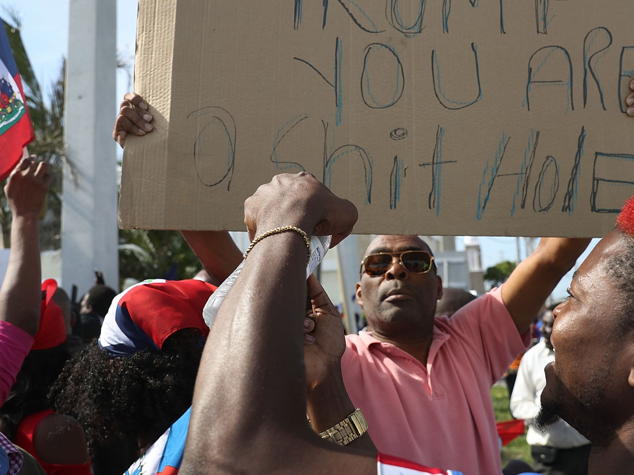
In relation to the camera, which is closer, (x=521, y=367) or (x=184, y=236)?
(x=184, y=236)

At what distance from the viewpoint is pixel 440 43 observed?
2068 millimetres

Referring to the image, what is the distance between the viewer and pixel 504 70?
2.08 meters

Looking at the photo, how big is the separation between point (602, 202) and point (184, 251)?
1625 centimetres

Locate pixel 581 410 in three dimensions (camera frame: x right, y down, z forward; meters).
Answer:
(0.46, 0.30, 1.25)

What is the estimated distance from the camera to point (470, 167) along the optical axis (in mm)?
2042

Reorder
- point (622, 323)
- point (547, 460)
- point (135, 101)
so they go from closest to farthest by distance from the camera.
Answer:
point (622, 323), point (135, 101), point (547, 460)

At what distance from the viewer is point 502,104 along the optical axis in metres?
2.07

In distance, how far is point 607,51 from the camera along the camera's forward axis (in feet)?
6.96

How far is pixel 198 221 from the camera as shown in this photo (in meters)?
1.88

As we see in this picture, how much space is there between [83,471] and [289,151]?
1.47 metres

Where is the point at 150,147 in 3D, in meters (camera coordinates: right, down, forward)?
(-0.43, -0.23, 1.85)

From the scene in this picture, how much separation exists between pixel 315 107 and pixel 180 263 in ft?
52.4

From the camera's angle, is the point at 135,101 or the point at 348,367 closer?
the point at 135,101

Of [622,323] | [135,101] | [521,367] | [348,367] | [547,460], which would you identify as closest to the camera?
[622,323]

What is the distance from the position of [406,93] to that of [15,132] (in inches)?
76.8

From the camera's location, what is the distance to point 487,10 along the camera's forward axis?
2.10 m

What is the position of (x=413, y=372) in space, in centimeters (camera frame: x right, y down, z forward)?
(35, 49, 260)

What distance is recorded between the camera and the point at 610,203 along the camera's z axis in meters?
2.08

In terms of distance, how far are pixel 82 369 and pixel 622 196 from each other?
1.68 metres

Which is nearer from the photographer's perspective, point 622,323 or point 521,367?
point 622,323

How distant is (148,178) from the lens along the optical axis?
6.06ft

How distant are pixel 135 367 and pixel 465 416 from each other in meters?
1.17
